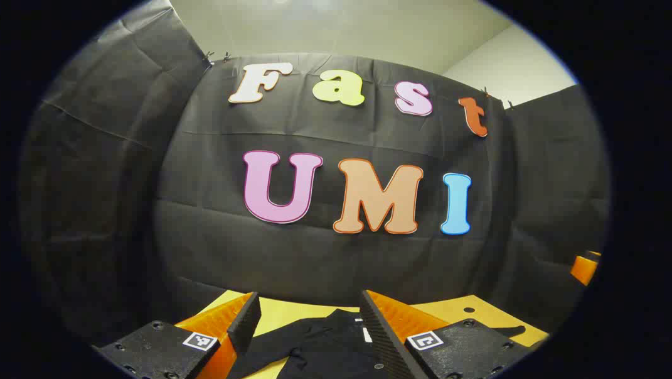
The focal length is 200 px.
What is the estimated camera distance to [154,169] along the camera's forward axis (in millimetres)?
579

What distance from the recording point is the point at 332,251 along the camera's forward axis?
68.4 cm

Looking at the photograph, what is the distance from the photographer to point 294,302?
0.649m

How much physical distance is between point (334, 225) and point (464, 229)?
23.45 inches

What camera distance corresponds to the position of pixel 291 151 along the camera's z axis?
0.729m

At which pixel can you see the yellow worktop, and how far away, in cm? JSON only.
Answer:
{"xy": [280, 312], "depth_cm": 51.0}

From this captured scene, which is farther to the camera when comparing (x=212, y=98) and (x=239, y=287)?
(x=212, y=98)

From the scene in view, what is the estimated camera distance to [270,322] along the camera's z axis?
437 millimetres

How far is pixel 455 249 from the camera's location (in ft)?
2.387

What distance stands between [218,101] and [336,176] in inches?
27.76

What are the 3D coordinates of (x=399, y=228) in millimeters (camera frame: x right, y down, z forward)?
(243, 163, 713)

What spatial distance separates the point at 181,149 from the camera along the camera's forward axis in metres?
0.677

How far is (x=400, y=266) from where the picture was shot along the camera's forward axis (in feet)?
2.275

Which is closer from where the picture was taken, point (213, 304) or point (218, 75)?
point (213, 304)

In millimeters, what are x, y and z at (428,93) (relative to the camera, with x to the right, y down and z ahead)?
(484, -550, 820)

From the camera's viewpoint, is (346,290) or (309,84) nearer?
(346,290)

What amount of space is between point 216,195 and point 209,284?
42.7 cm

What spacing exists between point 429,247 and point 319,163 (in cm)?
57.9
